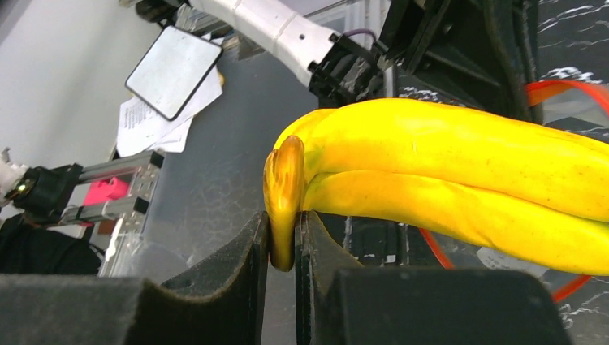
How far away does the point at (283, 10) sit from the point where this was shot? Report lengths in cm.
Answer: Approximately 43.5 centimeters.
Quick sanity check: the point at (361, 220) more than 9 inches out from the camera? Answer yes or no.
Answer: yes
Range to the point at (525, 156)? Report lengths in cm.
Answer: Close to 16.1 centimeters.
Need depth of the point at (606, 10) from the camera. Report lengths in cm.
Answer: Close to 44.8 centimeters.
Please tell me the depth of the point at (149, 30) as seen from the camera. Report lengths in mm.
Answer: Roughly 2485 millimeters from the viewpoint.
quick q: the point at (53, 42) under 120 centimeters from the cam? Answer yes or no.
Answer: no
